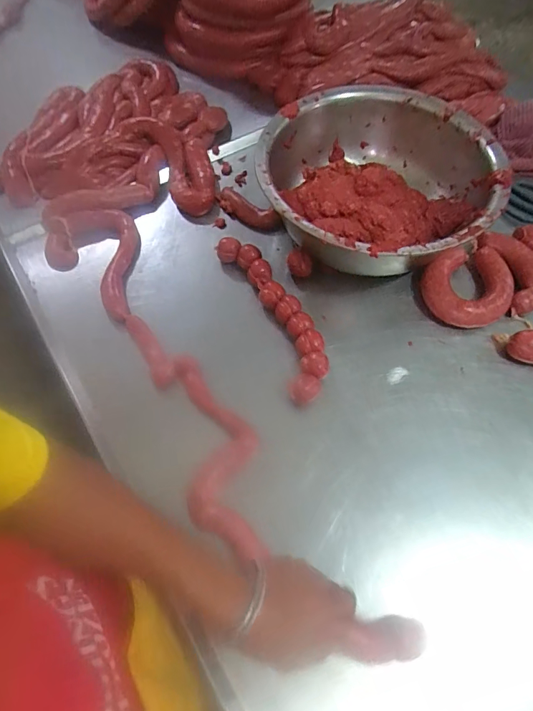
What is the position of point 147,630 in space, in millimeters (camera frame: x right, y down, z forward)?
(-112, 260, 386)

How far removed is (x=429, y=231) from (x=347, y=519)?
430 mm

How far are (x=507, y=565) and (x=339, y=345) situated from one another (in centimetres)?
31.7

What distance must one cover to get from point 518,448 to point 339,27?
82.6 cm

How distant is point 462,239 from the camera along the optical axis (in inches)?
19.57

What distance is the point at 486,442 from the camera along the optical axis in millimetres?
499

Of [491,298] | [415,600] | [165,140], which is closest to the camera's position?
[415,600]

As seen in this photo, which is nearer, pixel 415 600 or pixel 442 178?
pixel 415 600

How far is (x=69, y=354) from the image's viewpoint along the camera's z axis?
55.7cm

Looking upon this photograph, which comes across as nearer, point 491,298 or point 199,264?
point 491,298

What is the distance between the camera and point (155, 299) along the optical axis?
603mm

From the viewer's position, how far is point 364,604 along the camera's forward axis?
0.43 meters

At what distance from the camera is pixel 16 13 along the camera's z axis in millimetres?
1130

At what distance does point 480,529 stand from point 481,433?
0.11 metres

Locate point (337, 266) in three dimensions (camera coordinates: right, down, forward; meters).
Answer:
(0.102, -0.127, 0.587)

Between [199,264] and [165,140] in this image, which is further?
[165,140]

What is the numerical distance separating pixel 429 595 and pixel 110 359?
47.9 centimetres

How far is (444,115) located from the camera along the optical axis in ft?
2.00

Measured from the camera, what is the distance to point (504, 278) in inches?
22.80

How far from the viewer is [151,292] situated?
2.001ft

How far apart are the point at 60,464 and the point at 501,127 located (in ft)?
2.80

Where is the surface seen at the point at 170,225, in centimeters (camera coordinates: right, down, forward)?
(-15.9, -21.6, 67.7)

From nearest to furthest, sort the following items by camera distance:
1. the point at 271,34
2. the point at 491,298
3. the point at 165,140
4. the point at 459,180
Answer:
the point at 491,298, the point at 459,180, the point at 165,140, the point at 271,34
